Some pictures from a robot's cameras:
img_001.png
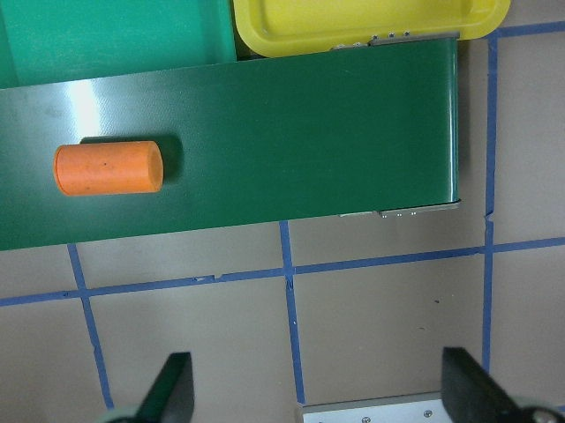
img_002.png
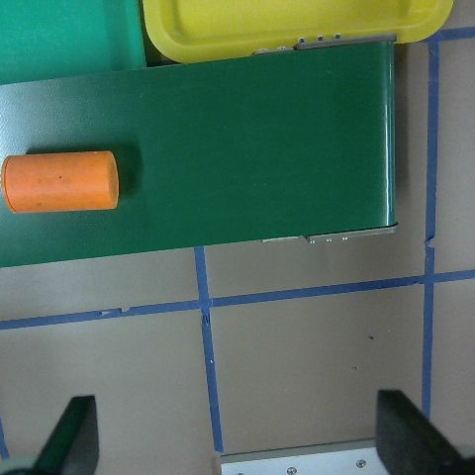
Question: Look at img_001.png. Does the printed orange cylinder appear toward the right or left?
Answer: left

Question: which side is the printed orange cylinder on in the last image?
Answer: left

